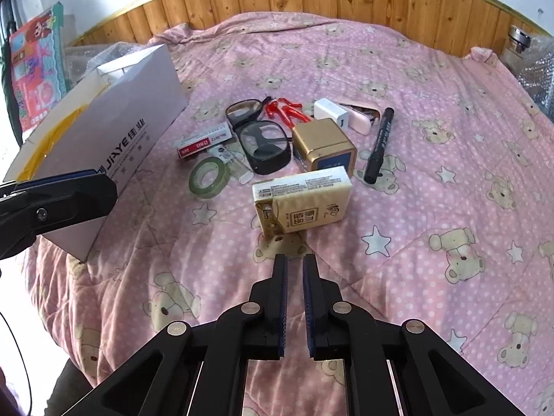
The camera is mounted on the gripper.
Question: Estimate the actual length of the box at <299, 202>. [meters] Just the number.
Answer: 0.074

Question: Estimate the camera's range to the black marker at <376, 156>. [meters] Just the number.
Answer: 0.249

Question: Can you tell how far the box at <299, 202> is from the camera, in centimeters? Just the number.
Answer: 17.8

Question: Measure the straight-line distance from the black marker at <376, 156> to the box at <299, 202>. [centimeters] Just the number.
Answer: 12.4

